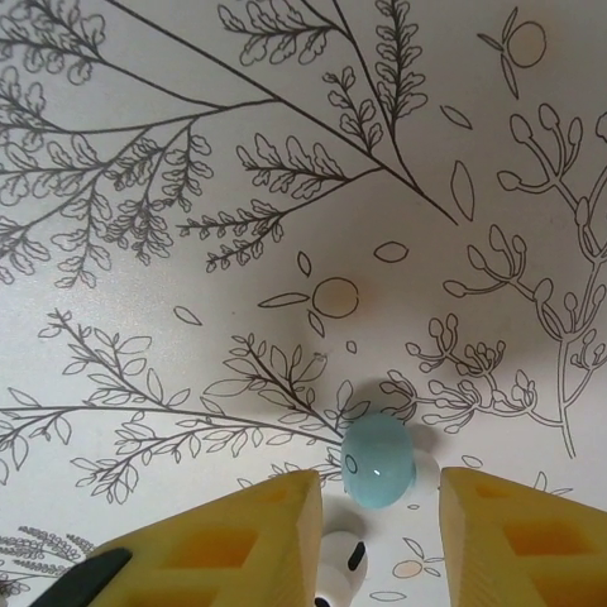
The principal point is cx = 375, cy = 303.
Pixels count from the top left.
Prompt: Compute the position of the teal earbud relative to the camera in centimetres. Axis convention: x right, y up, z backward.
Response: (0.0, -3.2, -10.2)

